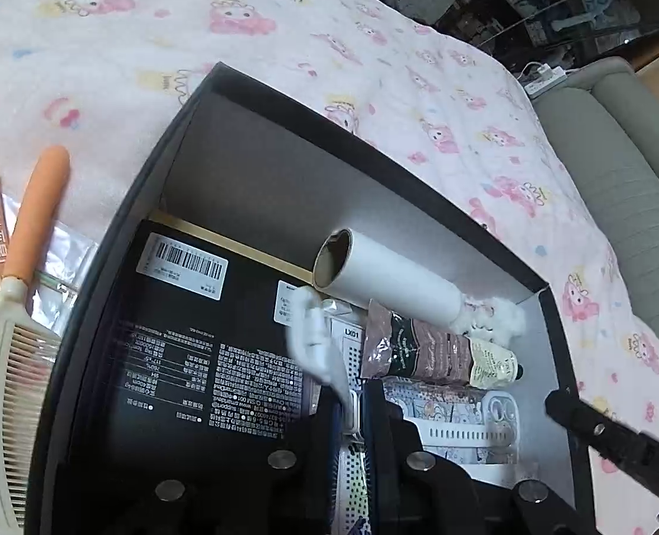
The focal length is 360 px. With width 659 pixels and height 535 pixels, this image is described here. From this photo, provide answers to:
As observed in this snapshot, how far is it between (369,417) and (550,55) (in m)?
2.181

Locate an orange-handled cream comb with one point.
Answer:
(16, 326)

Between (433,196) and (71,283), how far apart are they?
0.687 feet

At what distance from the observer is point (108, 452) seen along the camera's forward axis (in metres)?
0.104

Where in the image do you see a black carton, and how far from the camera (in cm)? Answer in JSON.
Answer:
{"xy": [211, 326], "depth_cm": 15.5}

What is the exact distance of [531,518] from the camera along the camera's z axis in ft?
0.163

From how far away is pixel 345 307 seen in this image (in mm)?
217

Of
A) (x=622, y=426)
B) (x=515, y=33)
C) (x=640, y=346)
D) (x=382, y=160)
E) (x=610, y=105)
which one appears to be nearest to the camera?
(x=622, y=426)

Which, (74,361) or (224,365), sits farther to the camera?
(224,365)

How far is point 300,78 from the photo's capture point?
345 millimetres

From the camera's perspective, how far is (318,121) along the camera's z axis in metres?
0.173

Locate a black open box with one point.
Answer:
(129, 243)

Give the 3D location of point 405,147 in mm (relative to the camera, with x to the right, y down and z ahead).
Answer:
(87, -142, 405)

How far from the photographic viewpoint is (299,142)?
0.592 feet

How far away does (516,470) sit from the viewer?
0.682 feet

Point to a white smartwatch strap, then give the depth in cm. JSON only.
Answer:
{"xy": [315, 341], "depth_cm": 18.0}

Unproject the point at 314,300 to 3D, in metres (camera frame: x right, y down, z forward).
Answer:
(-0.008, 0.018, 0.200)

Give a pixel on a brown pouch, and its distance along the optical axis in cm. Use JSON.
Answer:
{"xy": [412, 352], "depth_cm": 20.4}

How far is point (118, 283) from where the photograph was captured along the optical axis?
138mm

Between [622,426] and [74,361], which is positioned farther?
[622,426]

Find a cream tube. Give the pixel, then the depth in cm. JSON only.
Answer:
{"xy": [495, 367], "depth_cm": 23.1}

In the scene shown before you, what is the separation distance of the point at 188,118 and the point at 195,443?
13.6 cm

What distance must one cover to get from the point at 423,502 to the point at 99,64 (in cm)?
31.4
